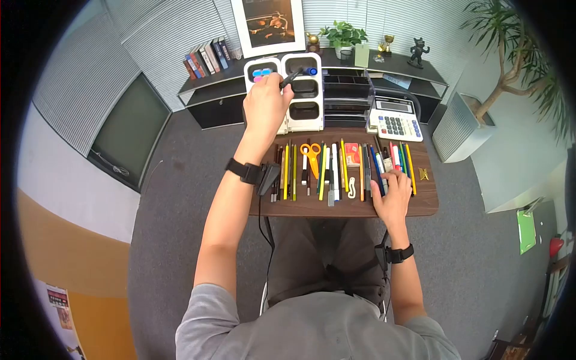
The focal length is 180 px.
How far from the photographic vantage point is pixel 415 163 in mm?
458

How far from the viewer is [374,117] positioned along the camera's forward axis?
507 mm

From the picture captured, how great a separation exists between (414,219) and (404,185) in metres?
0.892

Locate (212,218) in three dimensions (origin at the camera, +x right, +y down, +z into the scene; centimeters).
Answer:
(-15.5, 5.2, 30.1)

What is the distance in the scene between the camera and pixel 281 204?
45.9cm

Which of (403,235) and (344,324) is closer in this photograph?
(344,324)

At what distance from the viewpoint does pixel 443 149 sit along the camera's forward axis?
1124 mm

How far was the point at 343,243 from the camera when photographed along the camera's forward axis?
2.027 ft

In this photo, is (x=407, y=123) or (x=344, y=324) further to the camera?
(x=407, y=123)

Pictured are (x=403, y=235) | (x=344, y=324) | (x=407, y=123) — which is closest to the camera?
(x=344, y=324)

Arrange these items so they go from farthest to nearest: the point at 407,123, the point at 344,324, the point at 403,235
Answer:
the point at 407,123
the point at 403,235
the point at 344,324

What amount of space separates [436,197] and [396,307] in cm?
31.8

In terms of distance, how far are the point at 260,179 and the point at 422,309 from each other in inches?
18.82

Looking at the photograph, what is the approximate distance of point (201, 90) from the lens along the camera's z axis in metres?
1.289

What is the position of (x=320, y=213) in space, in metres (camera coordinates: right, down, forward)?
(0.051, 0.056, 0.438)

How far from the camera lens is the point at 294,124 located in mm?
515

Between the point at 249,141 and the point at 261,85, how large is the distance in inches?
4.01

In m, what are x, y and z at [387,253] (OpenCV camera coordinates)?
(0.223, 0.161, 0.404)

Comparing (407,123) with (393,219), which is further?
(407,123)

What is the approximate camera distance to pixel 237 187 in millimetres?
305

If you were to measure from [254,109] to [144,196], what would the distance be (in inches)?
74.08

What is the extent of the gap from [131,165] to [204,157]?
84.8cm

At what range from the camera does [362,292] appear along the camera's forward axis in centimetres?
46.2
